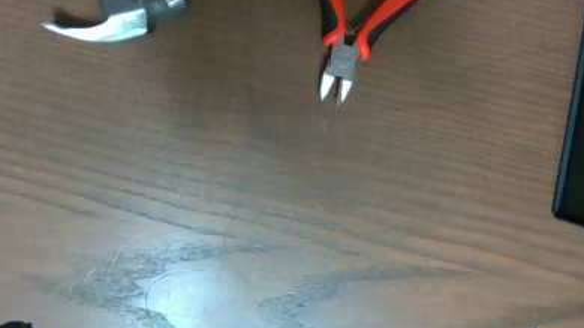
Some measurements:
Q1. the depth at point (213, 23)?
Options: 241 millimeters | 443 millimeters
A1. 241 millimeters

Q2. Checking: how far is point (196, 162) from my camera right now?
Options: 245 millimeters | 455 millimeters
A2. 245 millimeters

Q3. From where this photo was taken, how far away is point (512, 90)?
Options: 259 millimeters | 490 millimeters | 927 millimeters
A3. 259 millimeters

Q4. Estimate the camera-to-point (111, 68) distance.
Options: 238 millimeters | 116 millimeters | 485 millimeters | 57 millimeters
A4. 238 millimeters

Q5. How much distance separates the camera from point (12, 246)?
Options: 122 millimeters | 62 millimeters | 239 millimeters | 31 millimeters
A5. 239 millimeters

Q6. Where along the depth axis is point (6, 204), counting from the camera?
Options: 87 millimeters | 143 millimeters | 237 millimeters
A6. 237 millimeters

